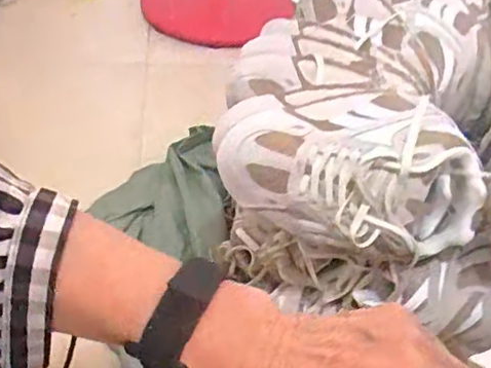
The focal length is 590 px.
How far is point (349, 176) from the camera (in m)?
0.562
